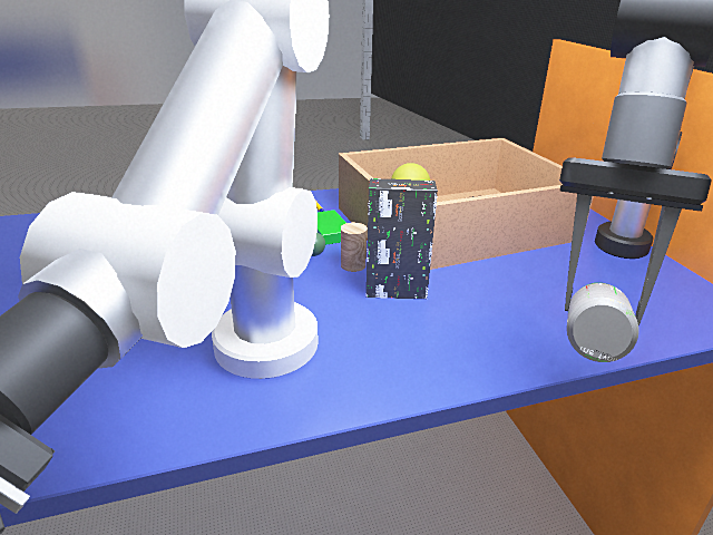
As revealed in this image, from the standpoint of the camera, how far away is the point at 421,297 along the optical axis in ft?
2.72

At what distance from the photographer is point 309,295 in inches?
32.89

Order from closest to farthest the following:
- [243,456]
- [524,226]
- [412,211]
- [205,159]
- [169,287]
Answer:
[169,287]
[205,159]
[243,456]
[412,211]
[524,226]

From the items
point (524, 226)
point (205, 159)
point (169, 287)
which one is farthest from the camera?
point (524, 226)

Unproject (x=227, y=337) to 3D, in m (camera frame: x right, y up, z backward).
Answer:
(-0.163, -0.088, -0.685)

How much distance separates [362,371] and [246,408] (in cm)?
15.0

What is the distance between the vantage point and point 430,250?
786 mm

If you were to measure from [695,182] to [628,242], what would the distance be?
20.25 inches

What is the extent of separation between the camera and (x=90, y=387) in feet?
2.15

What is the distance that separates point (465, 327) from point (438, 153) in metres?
0.51

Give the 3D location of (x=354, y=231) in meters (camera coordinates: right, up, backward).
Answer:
(-0.002, 0.060, -0.876)

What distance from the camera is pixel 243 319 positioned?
26.03 inches

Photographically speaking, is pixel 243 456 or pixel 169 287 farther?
pixel 243 456

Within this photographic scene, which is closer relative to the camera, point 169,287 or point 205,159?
point 169,287

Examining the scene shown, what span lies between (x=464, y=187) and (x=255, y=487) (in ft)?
3.09

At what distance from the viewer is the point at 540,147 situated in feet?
4.30

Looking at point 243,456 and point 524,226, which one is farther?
point 524,226

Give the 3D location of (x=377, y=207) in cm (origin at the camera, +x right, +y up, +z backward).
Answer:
(3.0, 8.5, -75.6)

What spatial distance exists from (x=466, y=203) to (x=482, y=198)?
0.107 ft

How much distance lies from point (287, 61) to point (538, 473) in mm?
1331

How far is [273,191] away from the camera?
0.59 meters

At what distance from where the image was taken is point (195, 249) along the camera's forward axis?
399 mm

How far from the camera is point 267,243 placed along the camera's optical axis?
58.0cm
